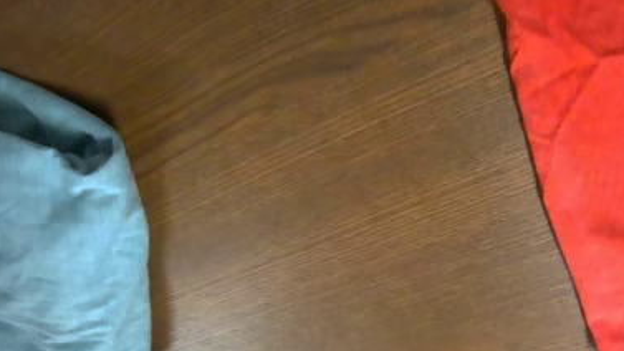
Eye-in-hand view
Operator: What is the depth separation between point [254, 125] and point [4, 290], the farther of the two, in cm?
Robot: 5.1
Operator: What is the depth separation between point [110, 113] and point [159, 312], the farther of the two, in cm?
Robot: 4.7
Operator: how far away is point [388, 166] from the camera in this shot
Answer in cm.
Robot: 25.9
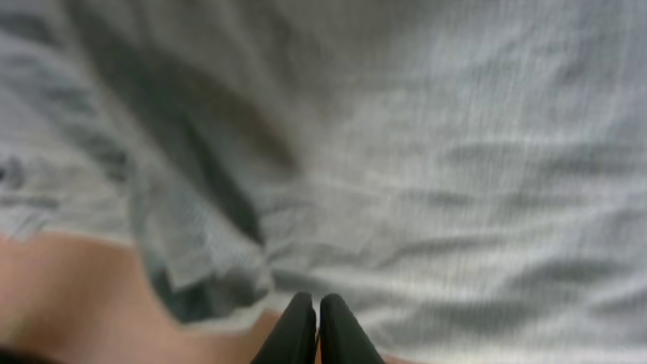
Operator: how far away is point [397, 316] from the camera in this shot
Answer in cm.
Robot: 13.0
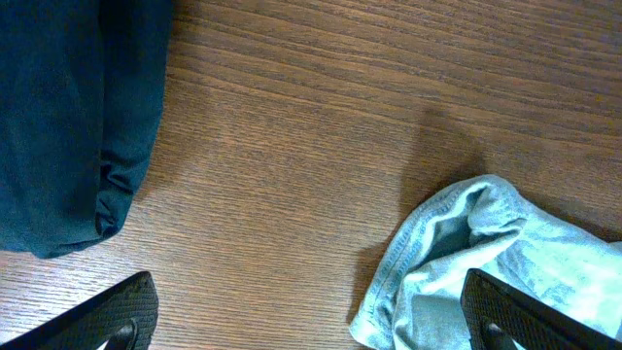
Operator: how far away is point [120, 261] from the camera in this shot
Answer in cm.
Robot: 16.3
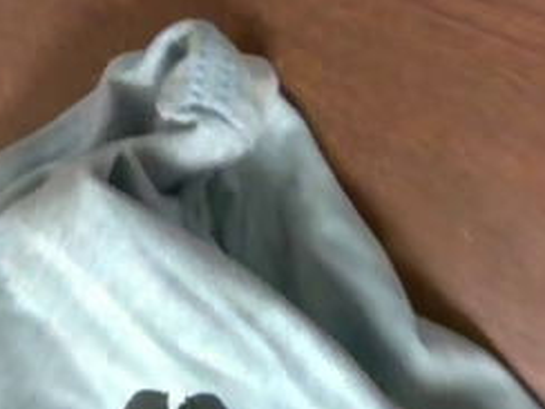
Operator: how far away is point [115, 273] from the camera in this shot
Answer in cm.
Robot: 17.8
